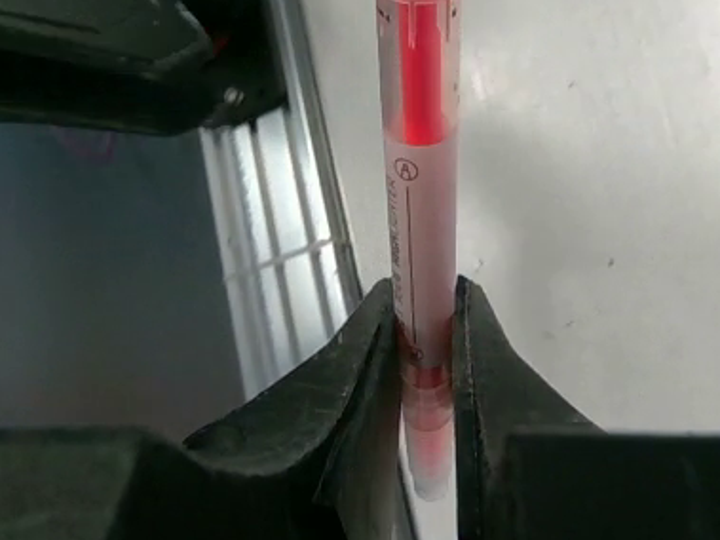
From the camera's viewpoint, the farther of the surface at (x=202, y=229) and the red pen seen at (x=411, y=38) is the surface at (x=202, y=229).
The range offset of the surface at (x=692, y=23) beyond the surface at (x=460, y=343) is 0.284m.
The depth at the surface at (x=301, y=466) is 0.065m.
The difference in camera distance, the surface at (x=90, y=411) minus the surface at (x=426, y=25), is 0.520m.
The surface at (x=48, y=341) appears at a camera distance of 0.627m.
